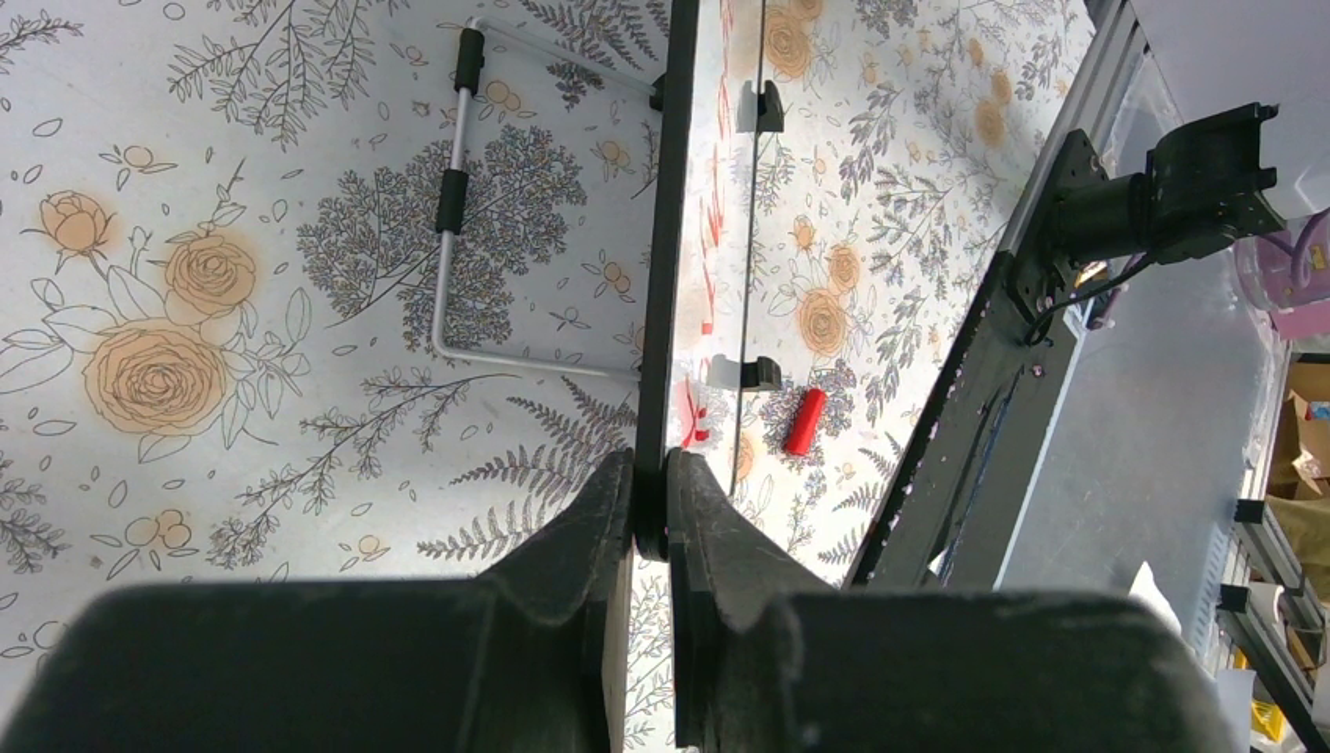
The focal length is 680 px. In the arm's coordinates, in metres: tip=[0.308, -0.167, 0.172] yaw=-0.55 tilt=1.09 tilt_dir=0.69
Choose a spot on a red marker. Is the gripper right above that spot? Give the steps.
Red marker: at (814, 399)
Where the gripper would land: (456, 466)
Offset right in the picture ≈ 0.204 m
Offset up in the picture ≈ 0.040 m
Picture right, in the arm's axes = (cos(yaw), sin(yaw)) = (cos(-0.55), sin(-0.55)) = (0.853, -0.523)
Picture up, in the arm's axes = (-sin(yaw), cos(yaw)) = (0.523, 0.853)
Move = offset right * picture right + offset up * picture up = 0.204 * (0.853, -0.523) + 0.040 * (0.523, 0.853) = (0.195, -0.073) m
Goal = tip + move = (0.308, -0.167) + (0.195, -0.073) = (0.503, -0.240) m
Distance to move = sqrt(0.195^2 + (-0.073)^2) = 0.208 m
Lined up (within 0.02 m)? 0.208 >= 0.02, so no
